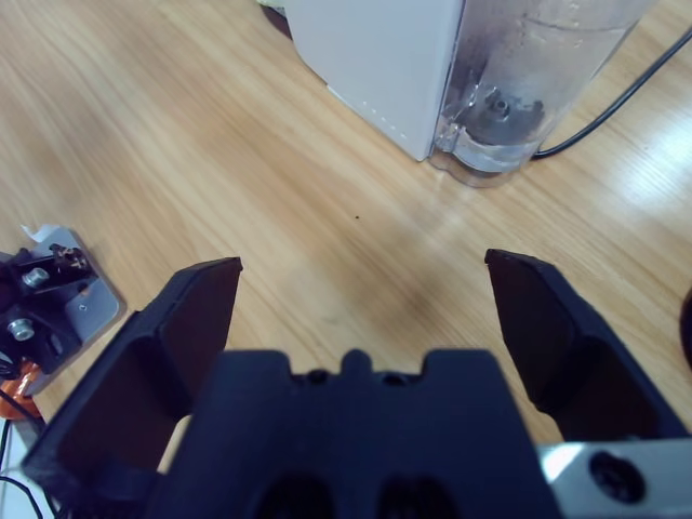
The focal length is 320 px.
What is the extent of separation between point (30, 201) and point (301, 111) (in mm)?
283

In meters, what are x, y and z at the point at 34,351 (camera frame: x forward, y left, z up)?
(0.246, 0.253, -0.061)

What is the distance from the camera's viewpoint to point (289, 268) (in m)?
0.27

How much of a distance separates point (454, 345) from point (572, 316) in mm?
177

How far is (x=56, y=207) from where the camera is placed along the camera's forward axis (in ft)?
1.00

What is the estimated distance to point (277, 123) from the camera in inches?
12.16

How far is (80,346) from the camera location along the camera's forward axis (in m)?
0.26

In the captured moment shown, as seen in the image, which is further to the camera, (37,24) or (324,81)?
(37,24)

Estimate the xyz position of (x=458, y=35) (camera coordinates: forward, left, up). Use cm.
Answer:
(17.2, -5.6, 12.9)

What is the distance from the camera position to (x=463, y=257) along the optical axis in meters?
0.26

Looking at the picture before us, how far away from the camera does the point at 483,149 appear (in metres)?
0.23

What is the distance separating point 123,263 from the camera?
284 millimetres

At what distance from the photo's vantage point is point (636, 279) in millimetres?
247

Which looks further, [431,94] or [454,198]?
[454,198]

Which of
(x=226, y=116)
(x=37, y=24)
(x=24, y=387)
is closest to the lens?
(x=24, y=387)

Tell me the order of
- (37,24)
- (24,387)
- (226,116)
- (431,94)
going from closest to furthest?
(431,94) → (24,387) → (226,116) → (37,24)

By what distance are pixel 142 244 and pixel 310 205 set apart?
156mm

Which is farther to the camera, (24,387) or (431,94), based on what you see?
(24,387)

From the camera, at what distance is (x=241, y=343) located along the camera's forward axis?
258 mm

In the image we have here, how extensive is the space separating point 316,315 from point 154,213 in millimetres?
181

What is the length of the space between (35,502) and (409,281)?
339mm

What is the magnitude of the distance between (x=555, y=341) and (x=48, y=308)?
1.133 feet

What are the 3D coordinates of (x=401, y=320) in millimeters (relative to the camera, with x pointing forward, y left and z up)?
(253, -37, -36)
